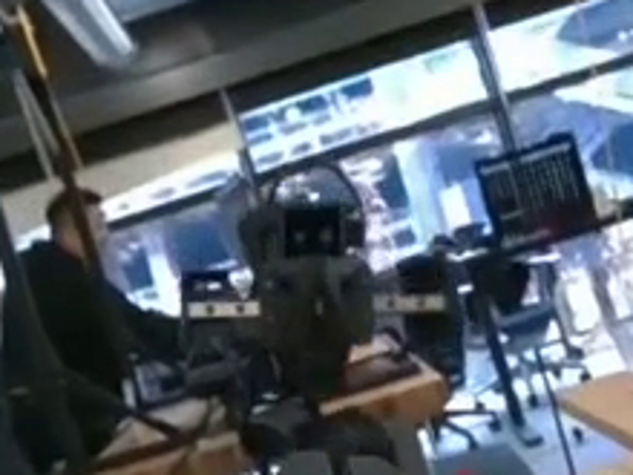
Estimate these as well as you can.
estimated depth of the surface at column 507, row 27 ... 4.1 m.
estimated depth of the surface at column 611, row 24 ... 4.1 m.
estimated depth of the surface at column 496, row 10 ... 4.1 m.
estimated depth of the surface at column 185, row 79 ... 4.1 m.
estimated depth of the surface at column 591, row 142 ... 4.1 m.
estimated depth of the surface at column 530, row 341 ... 3.8 m.
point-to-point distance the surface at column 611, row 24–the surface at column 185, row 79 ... 1.8 m.
